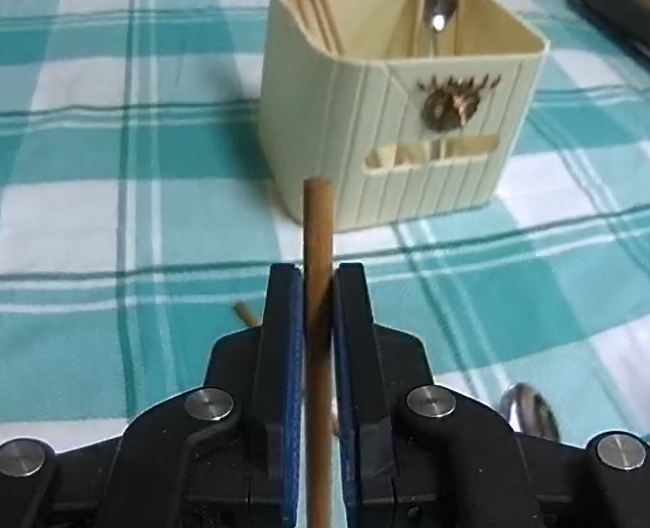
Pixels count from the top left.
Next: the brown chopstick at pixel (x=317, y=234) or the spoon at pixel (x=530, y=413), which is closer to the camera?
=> brown chopstick
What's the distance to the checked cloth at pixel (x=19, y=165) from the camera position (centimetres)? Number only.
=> 38.1
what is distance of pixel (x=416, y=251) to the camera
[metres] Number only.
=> 0.387
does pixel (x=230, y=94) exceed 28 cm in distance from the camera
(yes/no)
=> yes
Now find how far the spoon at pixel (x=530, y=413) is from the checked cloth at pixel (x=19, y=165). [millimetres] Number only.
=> 351
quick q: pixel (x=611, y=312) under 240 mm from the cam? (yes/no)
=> no
